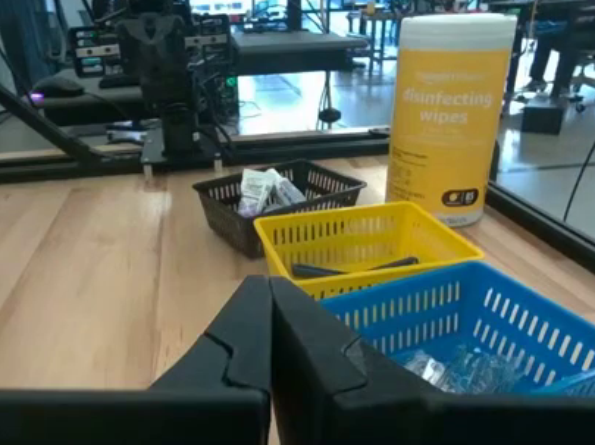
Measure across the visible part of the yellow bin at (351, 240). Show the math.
True span ≈ 15.7 cm
Edge pixels: (268, 261), (463, 238)
Span in the image = √((463 − 268)² + (261 − 238)²) = 196 px
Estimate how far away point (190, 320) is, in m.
0.388
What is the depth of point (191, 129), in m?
0.729
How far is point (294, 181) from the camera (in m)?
0.583
